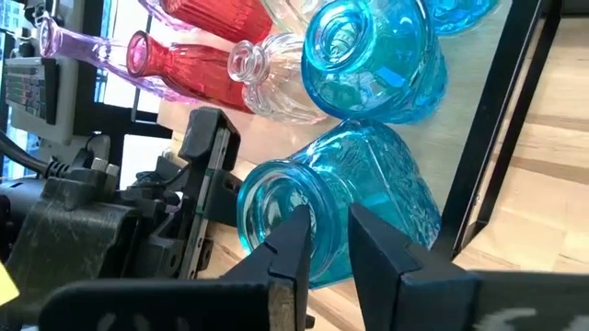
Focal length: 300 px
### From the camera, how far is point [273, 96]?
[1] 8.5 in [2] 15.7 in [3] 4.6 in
[1] 8.5 in

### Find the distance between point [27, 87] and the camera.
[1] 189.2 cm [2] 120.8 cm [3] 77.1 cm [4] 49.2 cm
[3] 77.1 cm

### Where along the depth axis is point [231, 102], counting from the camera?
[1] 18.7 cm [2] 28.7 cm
[2] 28.7 cm

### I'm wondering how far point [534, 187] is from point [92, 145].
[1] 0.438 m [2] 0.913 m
[2] 0.913 m

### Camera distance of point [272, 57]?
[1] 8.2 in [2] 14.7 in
[1] 8.2 in

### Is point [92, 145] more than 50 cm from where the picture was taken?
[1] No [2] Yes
[2] Yes

